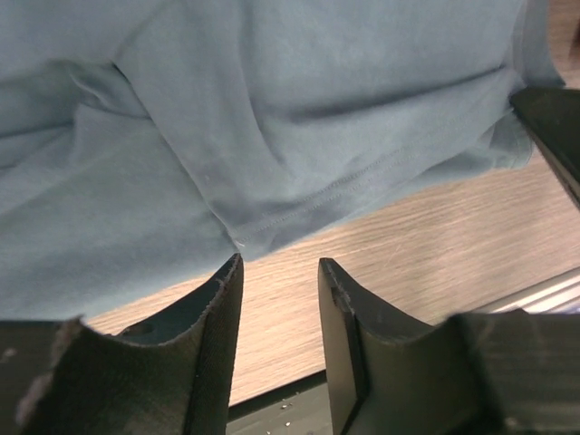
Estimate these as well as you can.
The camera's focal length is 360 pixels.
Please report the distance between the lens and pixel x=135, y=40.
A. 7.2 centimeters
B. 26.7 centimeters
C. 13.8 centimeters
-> C
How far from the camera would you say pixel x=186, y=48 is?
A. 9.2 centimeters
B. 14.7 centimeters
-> B
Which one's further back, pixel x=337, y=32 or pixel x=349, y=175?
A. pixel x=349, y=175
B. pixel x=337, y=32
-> A
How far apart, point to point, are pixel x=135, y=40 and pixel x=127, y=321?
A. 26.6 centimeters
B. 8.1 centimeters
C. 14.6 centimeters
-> C
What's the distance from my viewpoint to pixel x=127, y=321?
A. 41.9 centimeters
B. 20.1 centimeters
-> B
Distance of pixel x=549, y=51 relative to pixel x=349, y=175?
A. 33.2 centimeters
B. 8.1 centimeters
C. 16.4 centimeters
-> C
